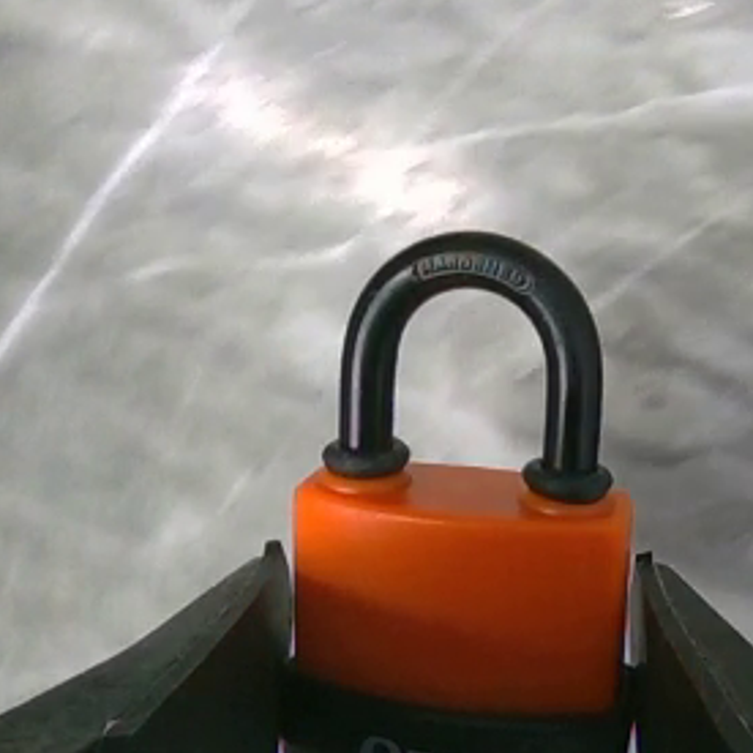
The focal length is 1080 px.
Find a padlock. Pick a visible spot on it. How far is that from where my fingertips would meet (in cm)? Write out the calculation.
Where the fingertips would meet: pixel (459, 583), depth ≈ 14.9 cm
Padlock: pixel (462, 593), depth ≈ 12.6 cm
Forward = object depth - fingertip depth = 12.6 - 14.9 = -2.3 cm
Right of the fingertips ≈ 0.1 cm
Down from the fingertips ≈ -0.2 cm
Distance = √(forward² + right² + down²) = √((-2.3)² + 0.1² + (-0.2)²) = 2.3 cm
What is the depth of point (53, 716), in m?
0.09
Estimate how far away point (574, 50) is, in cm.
16.1
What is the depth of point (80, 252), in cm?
19.9
